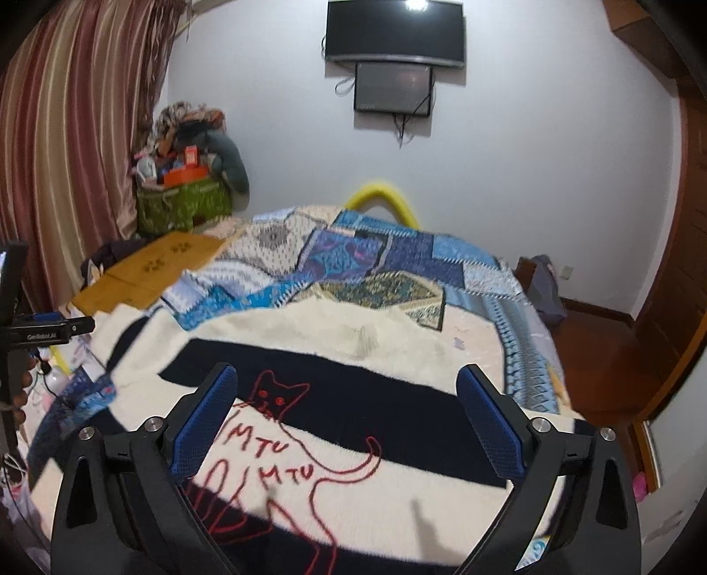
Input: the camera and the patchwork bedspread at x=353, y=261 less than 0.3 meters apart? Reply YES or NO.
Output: NO.
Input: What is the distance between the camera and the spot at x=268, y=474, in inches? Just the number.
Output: 6.8
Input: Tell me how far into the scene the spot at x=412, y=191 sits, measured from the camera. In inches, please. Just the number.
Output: 55.4
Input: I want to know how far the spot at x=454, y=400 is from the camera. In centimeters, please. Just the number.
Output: 25.9
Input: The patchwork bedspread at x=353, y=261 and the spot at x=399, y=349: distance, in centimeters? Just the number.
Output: 38.3
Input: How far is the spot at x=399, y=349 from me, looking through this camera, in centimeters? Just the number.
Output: 30.7
